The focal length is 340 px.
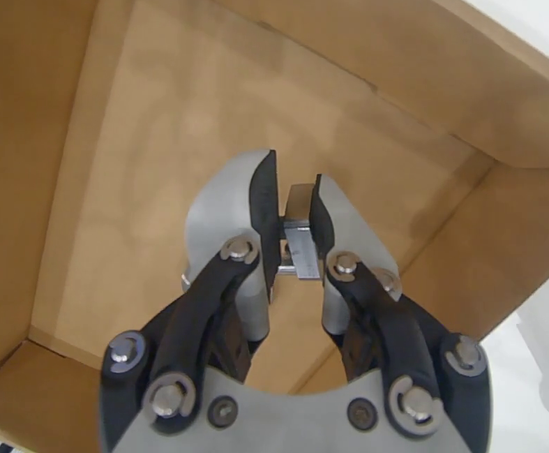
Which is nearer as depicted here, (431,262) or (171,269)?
(431,262)

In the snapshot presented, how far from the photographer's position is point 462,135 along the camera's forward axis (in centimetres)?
14.7

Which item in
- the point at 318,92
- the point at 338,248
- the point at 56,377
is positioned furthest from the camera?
the point at 56,377

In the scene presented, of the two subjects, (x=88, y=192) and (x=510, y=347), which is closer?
(x=88, y=192)

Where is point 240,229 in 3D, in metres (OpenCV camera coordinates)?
(-0.010, 0.001, 0.101)

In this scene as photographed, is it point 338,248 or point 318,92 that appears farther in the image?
point 318,92

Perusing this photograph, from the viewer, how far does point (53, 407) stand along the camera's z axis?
0.234m

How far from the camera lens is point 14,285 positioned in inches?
7.98

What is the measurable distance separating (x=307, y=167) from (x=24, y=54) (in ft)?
0.428

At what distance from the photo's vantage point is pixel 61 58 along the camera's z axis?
5.39 inches

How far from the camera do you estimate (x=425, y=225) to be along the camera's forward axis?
180 mm

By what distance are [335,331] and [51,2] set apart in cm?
15.6

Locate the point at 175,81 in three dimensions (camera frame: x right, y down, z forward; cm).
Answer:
(-4.7, -6.9, 15.2)

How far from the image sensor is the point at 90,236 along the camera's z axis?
20.3cm

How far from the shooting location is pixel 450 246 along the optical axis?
0.169 metres

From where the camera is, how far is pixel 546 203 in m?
0.125

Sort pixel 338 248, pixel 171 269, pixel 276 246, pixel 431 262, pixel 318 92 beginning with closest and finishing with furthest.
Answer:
pixel 338 248 < pixel 276 246 < pixel 318 92 < pixel 431 262 < pixel 171 269

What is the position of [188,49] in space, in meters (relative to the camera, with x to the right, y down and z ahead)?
(-0.039, -0.081, 0.143)

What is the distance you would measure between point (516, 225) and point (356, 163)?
7.3 cm

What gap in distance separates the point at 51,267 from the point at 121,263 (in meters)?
0.050

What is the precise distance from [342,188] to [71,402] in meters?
0.236

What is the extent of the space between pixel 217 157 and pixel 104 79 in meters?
0.067

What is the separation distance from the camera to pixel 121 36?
0.143 metres
